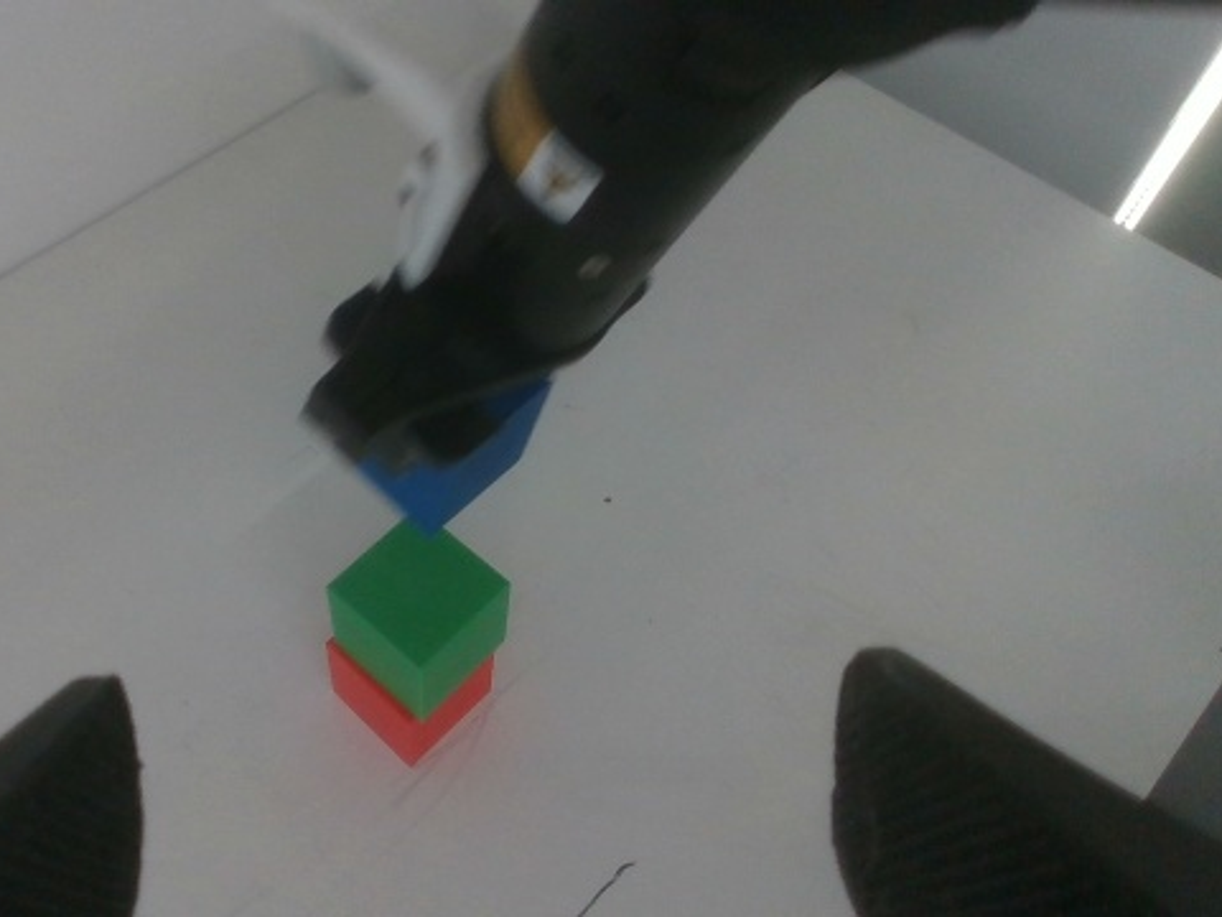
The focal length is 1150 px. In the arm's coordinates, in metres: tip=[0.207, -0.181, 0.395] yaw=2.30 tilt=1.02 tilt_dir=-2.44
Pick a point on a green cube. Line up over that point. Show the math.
Green cube: at (421, 597)
Spot straight below the gripper: below the image
Error right in the image: about -0.011 m
Error up in the image: about 0.176 m
Image right, in the arm's axes = (cos(yaw), sin(yaw)) = (cos(2.30), sin(2.30)) = (-0.666, 0.746)
Image up, in the arm's axes = (-sin(yaw), cos(yaw)) = (-0.746, -0.666)
Move = error right * image right + error up * image up = -0.011 * (-0.666, 0.746) + 0.176 * (-0.746, -0.666) = (-0.124, -0.125) m
New position = tip + move = (0.207, -0.181) + (-0.124, -0.125) = (0.083, -0.306) m
Length of the move = sqrt((-0.124)^2 + (-0.125)^2) = 0.176 m
Lined up before moving (within 0.02 m)? 0.176 >= 0.02, so no
